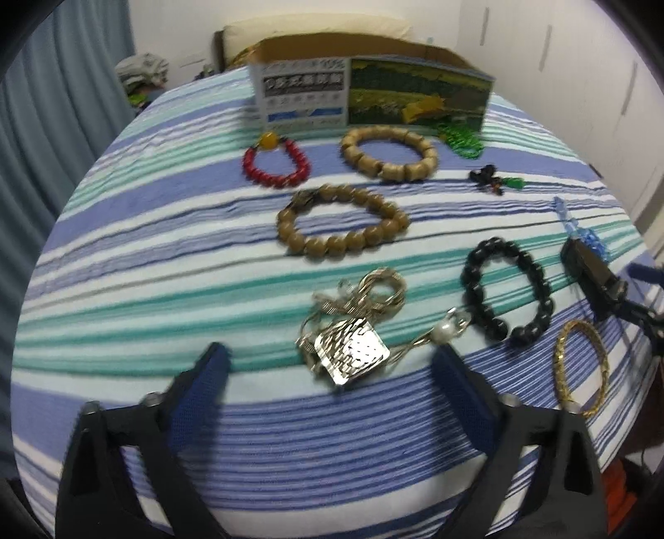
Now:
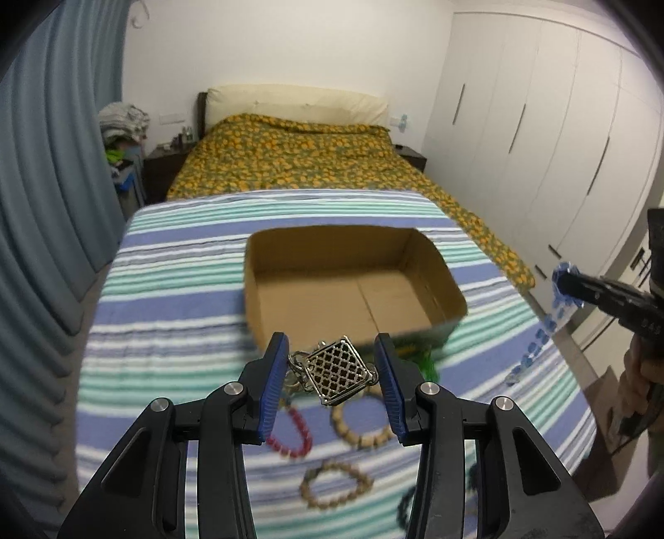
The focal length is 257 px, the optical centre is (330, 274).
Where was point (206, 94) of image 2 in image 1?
[223, 32]
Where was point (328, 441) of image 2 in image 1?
[335, 173]
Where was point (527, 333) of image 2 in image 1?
[576, 165]
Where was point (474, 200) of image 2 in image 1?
hidden
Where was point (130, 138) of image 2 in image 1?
[151, 82]
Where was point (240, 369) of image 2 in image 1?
[236, 130]
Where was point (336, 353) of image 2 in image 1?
moved
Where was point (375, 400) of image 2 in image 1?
[401, 146]
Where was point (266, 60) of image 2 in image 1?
out of view
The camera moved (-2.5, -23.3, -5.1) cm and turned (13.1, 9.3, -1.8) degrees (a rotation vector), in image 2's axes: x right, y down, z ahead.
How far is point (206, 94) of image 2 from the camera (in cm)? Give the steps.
Same point in image 1: (223, 32)
Lens distortion: too large to triangulate
Estimated depth ≈ 159.0 cm
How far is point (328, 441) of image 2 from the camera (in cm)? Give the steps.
Same point in image 1: (335, 173)
Lens distortion: too large to triangulate
Estimated depth ≈ 25.6 cm
